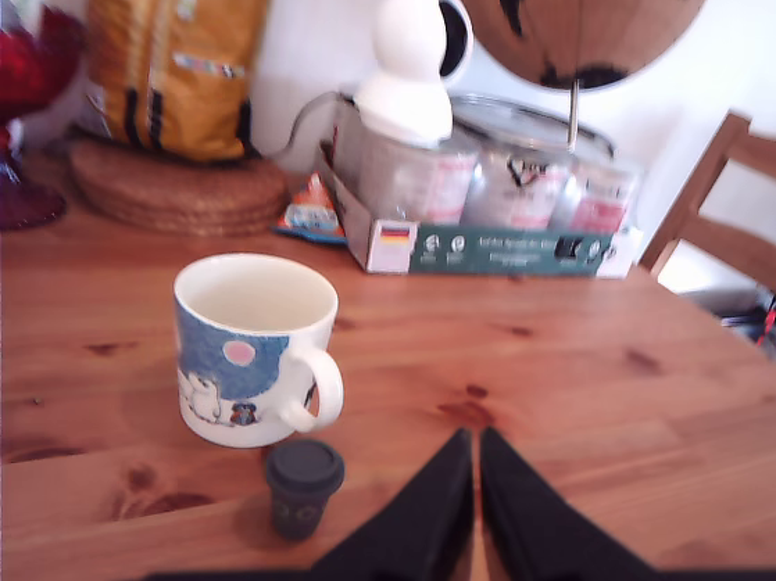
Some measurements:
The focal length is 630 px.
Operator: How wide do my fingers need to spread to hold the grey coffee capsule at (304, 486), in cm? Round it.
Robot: I'd estimate 3cm.
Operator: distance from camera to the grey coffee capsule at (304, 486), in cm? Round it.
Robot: Looks like 28cm.
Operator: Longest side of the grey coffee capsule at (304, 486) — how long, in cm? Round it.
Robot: Roughly 5cm at its longest.
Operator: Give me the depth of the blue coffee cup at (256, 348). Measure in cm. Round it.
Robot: The depth is 31cm.
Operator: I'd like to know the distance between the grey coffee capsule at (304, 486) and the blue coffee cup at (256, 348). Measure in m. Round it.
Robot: It comes to 0.07m.
